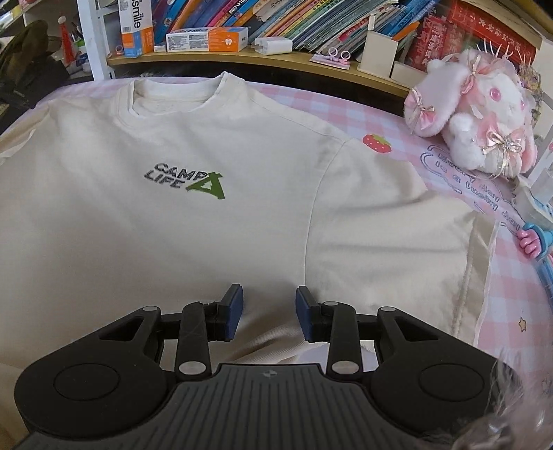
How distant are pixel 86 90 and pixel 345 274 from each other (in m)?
0.582

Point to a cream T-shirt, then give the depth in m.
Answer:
(207, 213), 0.177 m

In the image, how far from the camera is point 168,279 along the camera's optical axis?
14.6 cm

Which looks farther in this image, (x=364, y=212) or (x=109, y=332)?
(x=364, y=212)

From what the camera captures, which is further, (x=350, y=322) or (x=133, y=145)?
(x=133, y=145)

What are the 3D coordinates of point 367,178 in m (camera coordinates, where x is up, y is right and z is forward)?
(0.038, 0.073, 0.198)

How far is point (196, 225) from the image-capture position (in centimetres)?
17.1

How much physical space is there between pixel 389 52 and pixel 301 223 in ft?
1.140

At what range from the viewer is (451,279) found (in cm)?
17.4

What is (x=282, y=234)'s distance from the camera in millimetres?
169

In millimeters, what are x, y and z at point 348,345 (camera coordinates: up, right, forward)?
(-34, 21, 65)

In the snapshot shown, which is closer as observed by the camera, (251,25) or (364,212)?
(364,212)

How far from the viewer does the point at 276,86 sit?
0.367m

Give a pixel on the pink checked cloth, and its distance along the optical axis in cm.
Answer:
(305,99), 34.4 cm

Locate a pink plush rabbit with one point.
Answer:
(475, 110)

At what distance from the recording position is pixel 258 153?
0.214m

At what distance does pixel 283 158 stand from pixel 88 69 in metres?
0.642

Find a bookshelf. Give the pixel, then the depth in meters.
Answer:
(262,60), 0.364 meters

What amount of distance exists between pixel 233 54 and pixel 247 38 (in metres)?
0.057

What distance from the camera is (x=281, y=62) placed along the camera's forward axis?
36.0cm

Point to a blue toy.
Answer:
(534, 238)

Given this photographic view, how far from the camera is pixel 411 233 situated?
0.171m
